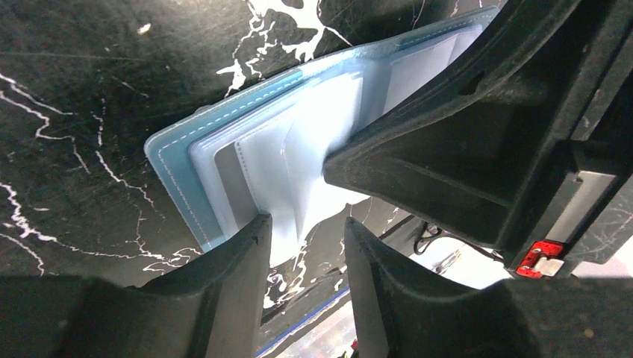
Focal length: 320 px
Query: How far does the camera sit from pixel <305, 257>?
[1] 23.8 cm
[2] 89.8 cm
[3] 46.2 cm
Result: 1
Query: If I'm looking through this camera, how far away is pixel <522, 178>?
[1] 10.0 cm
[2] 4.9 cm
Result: 1
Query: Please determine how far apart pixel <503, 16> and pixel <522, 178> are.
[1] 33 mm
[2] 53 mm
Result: 2
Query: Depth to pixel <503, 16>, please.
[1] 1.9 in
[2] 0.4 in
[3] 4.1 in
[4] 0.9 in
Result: 3
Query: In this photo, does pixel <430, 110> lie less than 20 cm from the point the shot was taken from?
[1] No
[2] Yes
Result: 2
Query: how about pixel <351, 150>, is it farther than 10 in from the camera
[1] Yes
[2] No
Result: 2
